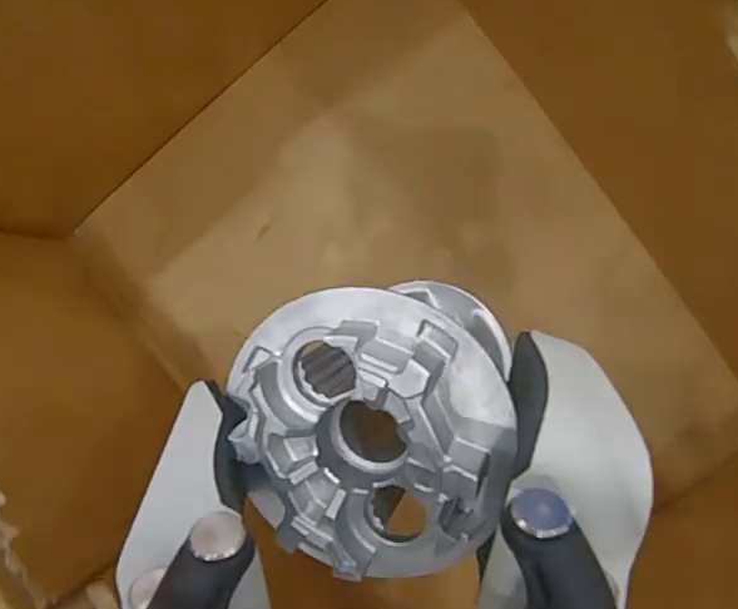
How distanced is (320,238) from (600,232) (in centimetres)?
13.6

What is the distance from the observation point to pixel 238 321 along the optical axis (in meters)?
0.309

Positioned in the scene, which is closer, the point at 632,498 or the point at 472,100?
the point at 632,498

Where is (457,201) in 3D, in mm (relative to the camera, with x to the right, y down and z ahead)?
(40, -46, 298)

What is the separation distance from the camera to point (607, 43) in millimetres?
207

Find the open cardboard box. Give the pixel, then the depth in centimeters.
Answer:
[615, 73], 21.2 centimeters

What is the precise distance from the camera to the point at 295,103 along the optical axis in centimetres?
30.3

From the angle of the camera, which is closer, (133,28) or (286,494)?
(286,494)

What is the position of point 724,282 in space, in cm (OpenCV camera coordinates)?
(14.0, -0.7, 23.7)

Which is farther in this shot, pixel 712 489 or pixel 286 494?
pixel 712 489

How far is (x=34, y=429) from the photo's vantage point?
8.12 inches

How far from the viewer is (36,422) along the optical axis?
0.209m

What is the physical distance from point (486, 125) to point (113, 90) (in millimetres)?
163

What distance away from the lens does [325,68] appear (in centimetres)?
30.1

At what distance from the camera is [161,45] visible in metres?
0.244

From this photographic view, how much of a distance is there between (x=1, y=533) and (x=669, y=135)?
0.788ft

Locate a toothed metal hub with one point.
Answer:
[370, 449]

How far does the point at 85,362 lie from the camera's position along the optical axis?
25.7 cm

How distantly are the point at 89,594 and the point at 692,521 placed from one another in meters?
0.243
